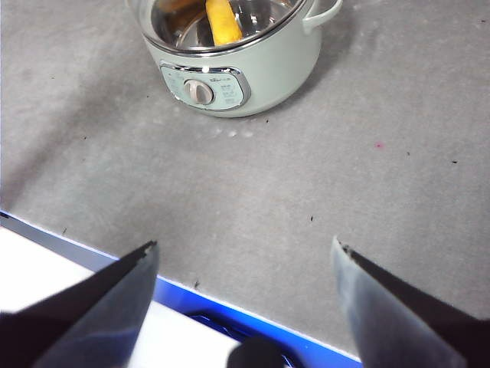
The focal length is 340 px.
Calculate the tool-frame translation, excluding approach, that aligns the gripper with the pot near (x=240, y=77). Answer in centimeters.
1.2 centimeters to the left, 4.1 centimeters up.
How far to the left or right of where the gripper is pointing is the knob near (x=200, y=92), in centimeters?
6.3 centimeters to the left.
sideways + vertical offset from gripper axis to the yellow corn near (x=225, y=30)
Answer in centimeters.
3.5 centimeters to the left, 9.6 centimeters up.
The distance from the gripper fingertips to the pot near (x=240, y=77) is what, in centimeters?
About 32.4 centimeters.
